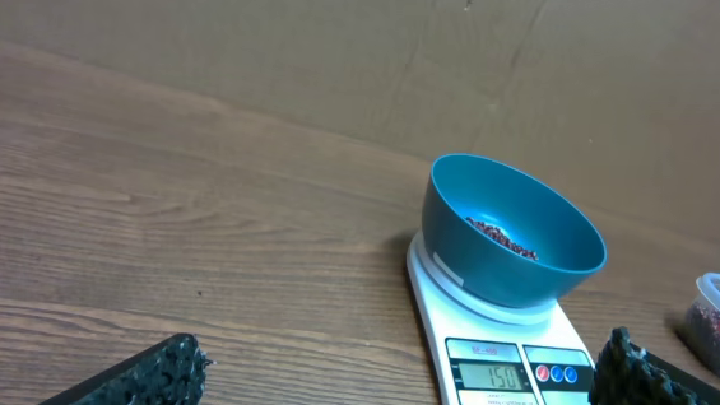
> Which border of the image, right or left, is nearer to the blue bowl at (479, 190)?
right
> Which side, right or left, should the arm veer to avoid clipping the display?
left
> Which side of the image, left or right, is farther from the display?
left
